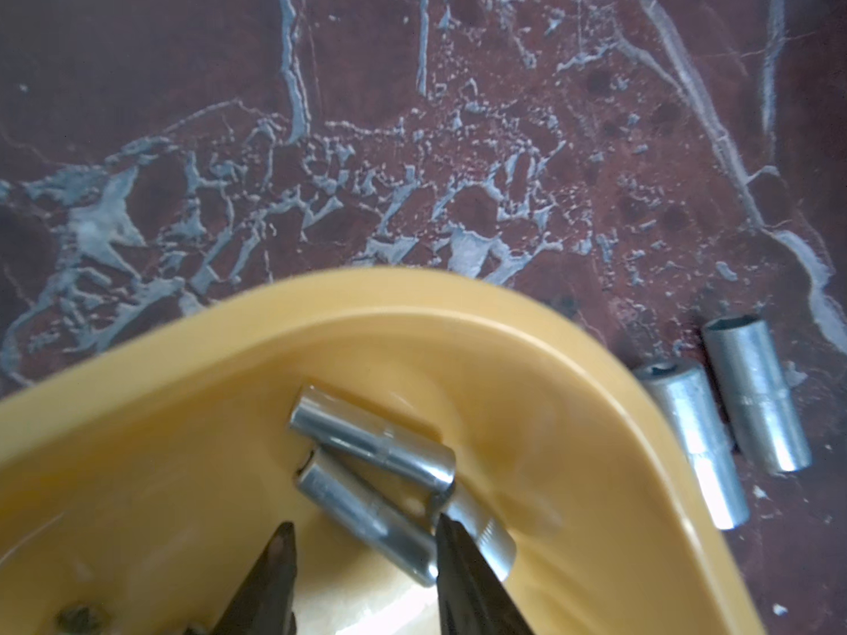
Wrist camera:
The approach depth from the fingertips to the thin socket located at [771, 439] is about 0.03m.
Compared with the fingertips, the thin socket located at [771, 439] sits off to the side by 0.13m to the right.
